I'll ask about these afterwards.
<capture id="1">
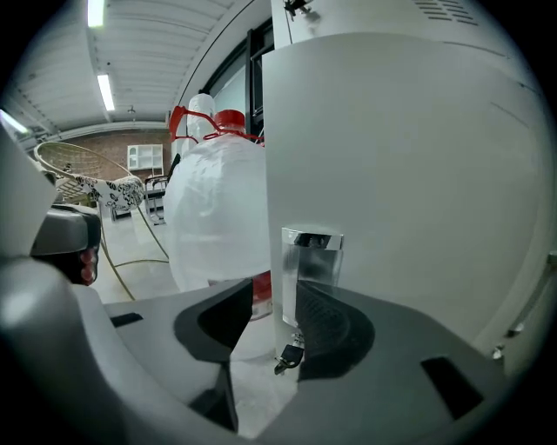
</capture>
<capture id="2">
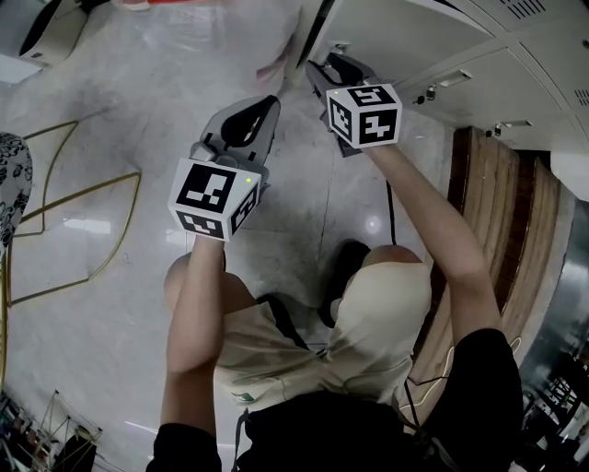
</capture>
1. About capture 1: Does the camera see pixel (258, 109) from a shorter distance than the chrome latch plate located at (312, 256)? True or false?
false
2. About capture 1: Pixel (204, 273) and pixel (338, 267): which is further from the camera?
Pixel (204, 273).
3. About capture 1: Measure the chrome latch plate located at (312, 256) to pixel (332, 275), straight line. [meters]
Close to 0.021 metres.
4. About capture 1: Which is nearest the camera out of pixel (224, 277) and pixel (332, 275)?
Pixel (332, 275) is nearer.
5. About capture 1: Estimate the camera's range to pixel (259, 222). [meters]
The camera is 0.163 metres from pixel (259, 222).
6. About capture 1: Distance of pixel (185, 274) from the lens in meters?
It's about 0.157 metres away.
